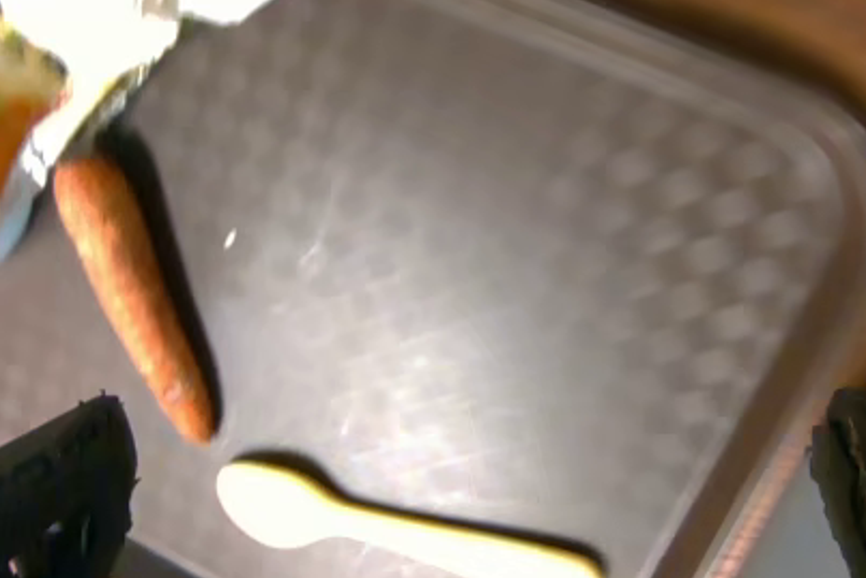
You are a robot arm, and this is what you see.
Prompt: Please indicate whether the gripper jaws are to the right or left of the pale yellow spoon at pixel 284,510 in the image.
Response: right

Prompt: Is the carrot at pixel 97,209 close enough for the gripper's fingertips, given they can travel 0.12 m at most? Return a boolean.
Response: false

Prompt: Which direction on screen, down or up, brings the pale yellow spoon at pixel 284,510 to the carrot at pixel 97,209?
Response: up

